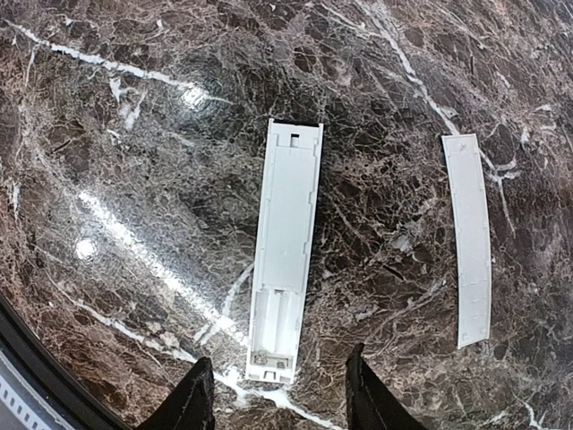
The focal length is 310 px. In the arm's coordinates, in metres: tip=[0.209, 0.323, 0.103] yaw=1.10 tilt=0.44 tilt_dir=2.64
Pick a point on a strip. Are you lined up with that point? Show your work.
Strip: at (460, 148)
Where the gripper would land: (277, 309)
Offset right in the image ≈ 0.123 m
Offset up in the image ≈ 0.096 m
Image right, in the arm's axes = (cos(yaw), sin(yaw)) = (cos(1.10), sin(1.10)) = (0.454, 0.891)
Image up, in the arm's axes = (-sin(yaw), cos(yaw)) = (-0.891, 0.454)
Move = offset right × image right + offset up × image up = 0.123 × (0.454, 0.891) + 0.096 × (-0.891, 0.454) = (-0.030, 0.153) m
Goal = tip + move = (0.209, 0.323) + (-0.030, 0.153) = (0.179, 0.476) m
Distance to move = √((-0.030)² + 0.153²) = 0.156 m
Lined up (within 0.02 m)? 0.156 ≥ 0.02, so no
